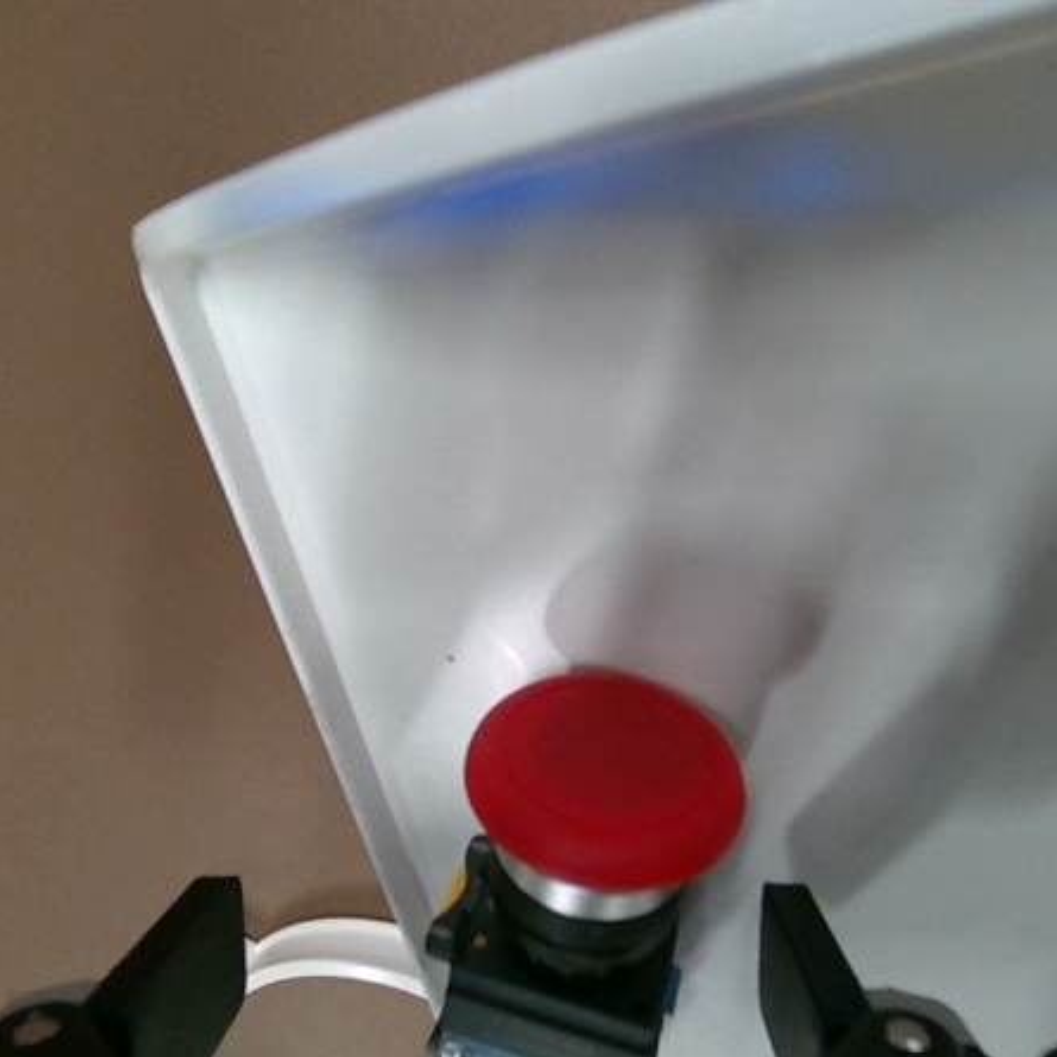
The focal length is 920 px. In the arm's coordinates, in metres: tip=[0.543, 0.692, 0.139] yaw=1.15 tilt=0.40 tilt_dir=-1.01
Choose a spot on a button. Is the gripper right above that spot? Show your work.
Button: at (606, 787)
Where the gripper would land: (510, 908)
Offset right in the image: about 0.020 m
Offset up in the image: about 0.039 m
Image right, in the arm's axes = (cos(yaw), sin(yaw)) = (cos(1.15), sin(1.15)) = (0.408, 0.913)
Image up, in the arm's axes = (-sin(yaw), cos(yaw)) = (-0.913, 0.408)
Move = offset right * image right + offset up * image up = 0.020 * (0.408, 0.913) + 0.039 * (-0.913, 0.408) = (-0.027, 0.034) m
Target = tip + move = (0.543, 0.692) + (-0.027, 0.034) = (0.516, 0.726) m
Distance to move = sqrt((-0.027)^2 + 0.034^2) = 0.043 m
Lined up (within 0.02 m)? 0.043 >= 0.02, so no
